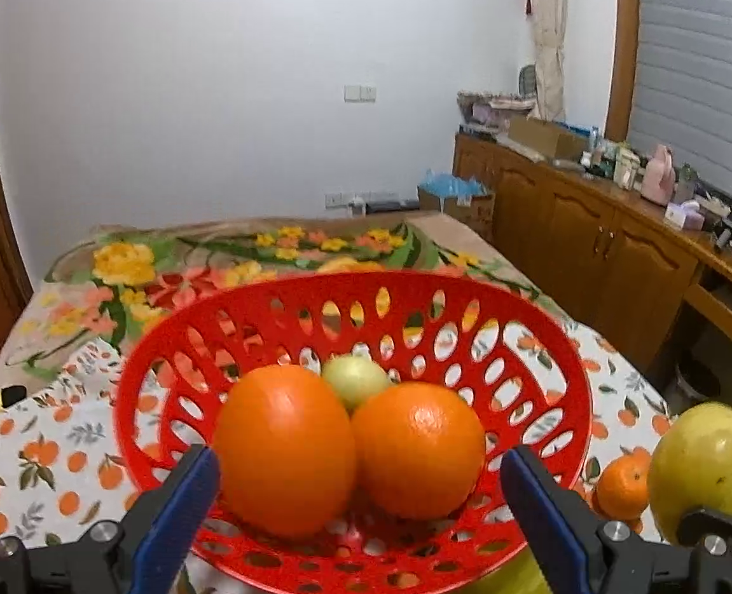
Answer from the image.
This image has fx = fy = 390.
Tell me the depth offset from the spot at column 247, row 531 to the spot at column 43, row 203. In millimeters, please. Leave out the unit. Answer: 1367
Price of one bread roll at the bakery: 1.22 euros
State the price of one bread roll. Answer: 1.22 euros
Let me know whether the small green fruit at column 356, row 378 is farther from the camera than 590mm. (Y/N) Answer: N
Tell me the distance from the viewpoint to the spot at column 675, row 387. In millimeters, please. Leave out the unit. Answer: 1141
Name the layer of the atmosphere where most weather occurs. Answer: The troposphere
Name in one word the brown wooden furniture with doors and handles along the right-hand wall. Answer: Cabinet
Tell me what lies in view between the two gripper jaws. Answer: A red basket of fruit
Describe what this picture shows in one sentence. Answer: A red basket with two orange fruits and a small pale green one sits in front of a gripper on a patterned cloth, with more fruit nearby and a white wall and wooden cabinets behind.
